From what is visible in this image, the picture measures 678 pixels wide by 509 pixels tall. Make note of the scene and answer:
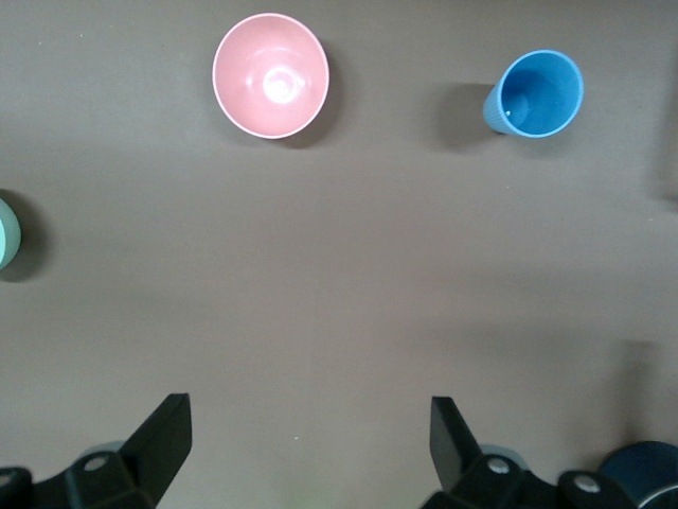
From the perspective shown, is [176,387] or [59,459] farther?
[59,459]

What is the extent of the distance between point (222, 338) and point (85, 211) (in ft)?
0.864

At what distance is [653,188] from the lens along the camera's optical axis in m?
0.516

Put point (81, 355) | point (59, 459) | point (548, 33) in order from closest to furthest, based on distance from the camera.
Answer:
point (548, 33), point (81, 355), point (59, 459)

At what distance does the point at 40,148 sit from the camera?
1.828 feet

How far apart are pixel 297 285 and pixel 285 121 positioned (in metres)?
0.218

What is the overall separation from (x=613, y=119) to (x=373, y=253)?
1.122ft

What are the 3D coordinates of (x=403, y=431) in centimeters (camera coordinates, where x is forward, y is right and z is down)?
(61.0, 9.2, 26.1)

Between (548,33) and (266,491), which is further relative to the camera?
(266,491)

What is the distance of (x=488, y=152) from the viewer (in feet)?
1.706

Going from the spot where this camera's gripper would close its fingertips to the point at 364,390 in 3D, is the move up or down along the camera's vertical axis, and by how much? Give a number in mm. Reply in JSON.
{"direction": "down", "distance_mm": 137}

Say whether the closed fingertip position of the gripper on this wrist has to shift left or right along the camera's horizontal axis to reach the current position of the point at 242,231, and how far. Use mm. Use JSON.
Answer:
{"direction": "left", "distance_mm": 126}

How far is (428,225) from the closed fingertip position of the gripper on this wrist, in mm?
413

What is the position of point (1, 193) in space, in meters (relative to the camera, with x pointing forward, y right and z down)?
(0.574, -0.481, -0.089)

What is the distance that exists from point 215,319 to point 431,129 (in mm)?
395

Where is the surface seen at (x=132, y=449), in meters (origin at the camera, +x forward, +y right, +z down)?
(0.114, -0.059, 0.054)

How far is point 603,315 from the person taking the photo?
0.553 meters

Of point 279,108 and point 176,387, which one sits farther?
point 176,387

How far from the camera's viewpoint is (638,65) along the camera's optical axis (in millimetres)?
488

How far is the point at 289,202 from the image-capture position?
550mm

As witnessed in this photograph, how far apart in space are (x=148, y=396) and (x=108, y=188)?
31.6 cm

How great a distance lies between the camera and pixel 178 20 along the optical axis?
20.14 inches

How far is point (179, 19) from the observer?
0.511 m

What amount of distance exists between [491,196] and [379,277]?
180 millimetres

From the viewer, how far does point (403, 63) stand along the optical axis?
0.505 m

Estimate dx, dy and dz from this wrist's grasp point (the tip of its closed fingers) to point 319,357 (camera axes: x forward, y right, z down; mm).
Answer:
(430, -22, 87)

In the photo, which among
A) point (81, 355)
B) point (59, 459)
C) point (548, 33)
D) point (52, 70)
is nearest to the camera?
point (548, 33)
